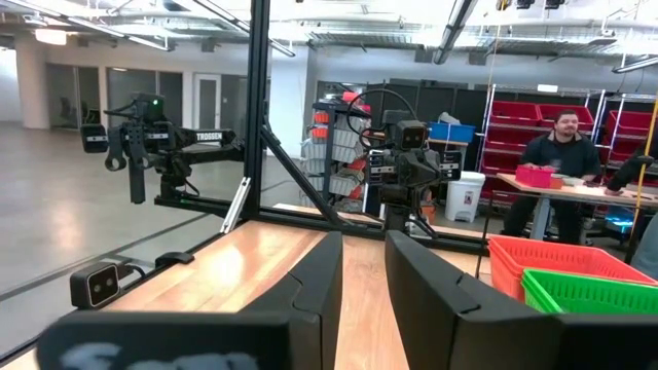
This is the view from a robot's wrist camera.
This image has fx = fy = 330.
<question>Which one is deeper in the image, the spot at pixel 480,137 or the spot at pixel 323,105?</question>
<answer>the spot at pixel 480,137</answer>
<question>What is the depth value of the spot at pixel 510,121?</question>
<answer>3.66 meters</answer>
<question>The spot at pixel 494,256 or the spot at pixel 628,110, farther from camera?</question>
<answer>the spot at pixel 628,110</answer>
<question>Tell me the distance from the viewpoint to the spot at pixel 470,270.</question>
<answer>0.64 meters</answer>
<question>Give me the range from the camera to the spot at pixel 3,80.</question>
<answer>4.17 meters</answer>
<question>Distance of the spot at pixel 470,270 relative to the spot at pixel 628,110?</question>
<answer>4.22 meters</answer>
